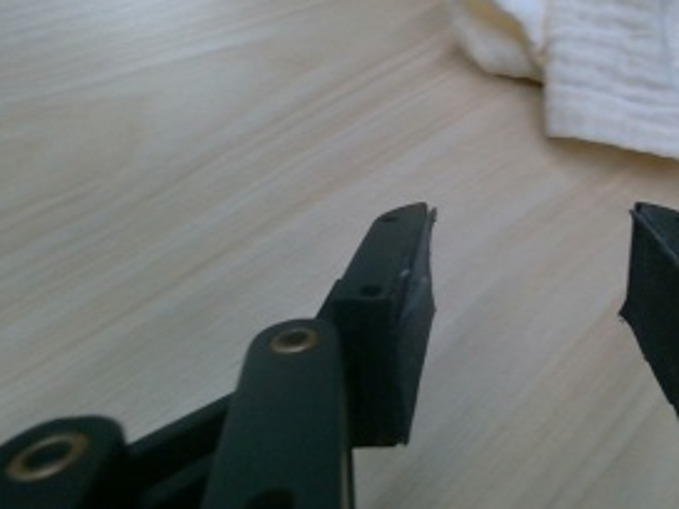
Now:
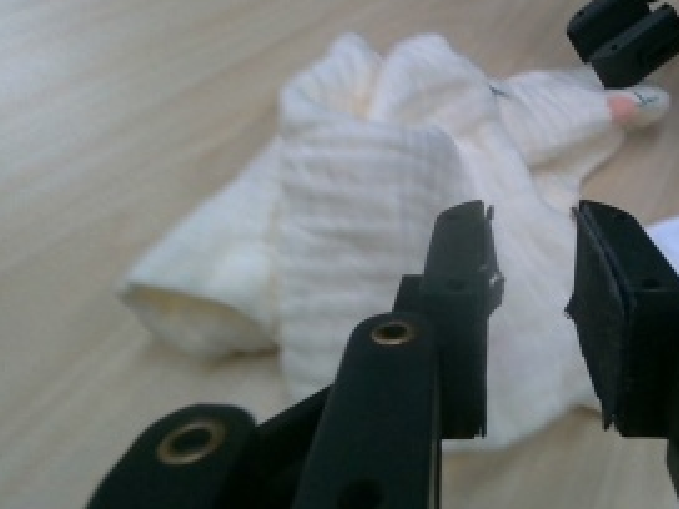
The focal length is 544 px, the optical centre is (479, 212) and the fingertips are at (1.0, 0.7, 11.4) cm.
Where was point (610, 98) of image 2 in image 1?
out of view
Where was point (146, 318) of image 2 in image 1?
[459, 21]
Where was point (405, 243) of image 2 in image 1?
[650, 5]
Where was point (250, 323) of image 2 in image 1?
[527, 42]
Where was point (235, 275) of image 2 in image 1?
[524, 5]
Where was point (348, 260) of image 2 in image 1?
[607, 8]
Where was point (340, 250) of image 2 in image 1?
[602, 0]
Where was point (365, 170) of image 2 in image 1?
out of view
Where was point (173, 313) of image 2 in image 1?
[474, 25]
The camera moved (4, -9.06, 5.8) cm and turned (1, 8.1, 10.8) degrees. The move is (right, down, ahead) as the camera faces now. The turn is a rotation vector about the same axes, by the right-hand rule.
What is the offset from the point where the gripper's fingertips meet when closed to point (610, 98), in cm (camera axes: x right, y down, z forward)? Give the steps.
Match in image 1: out of view, so can't triangulate
Depth by eye ≈ 24.4 cm
Right of the camera = (x - centre x) × depth / focal length = (610 - 479) × 24.4 / 544 = 5.9 cm
Down from the camera = (y - centre y) × depth / focal length = (98 - 212) × 24.4 / 544 = -5.1 cm
From the fingertips = (right, down, depth) - fingertips = (5.9, -5.1, 24.4) - (1.0, 0.7, 11.4) = (4.9, -5.8, 13.0) cm
Between the fingers? no
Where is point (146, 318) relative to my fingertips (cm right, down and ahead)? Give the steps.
Match in image 1: (459, 21)
Lens distortion: small
Corrected for the turn = (459, 21) rotated by (-1, -8.1, -10.8) degrees = (347, 42)
Disparity in y = 42 - 318 = -276 px
Pixels from centre = 42 - 212 = -170 px
Depth = (focal length × move down - pixels from centre × move ahead) / disparity = (544 × (-9.06) - (-170) × 5.8) / (-276) = (-4928.64 - (-986)) / (-276) = -3942.64 / (-276) = 14.3 cm
Right of the camera = (x - centre x) × depth / focal length = (146 - 479) × 14.3 / 544 = -8.8 cm
Down from the camera = (y - centre y) × depth / focal length = (318 - 212) × 14.3 / 544 = 2.8 cm
From the fingertips = (right, down, depth) - fingertips = (-8.8, 2.8, 14.3) - (1.0, 0.7, 11.4) = (-9.8, 2.1, 2.9) cm
Between the fingers? no
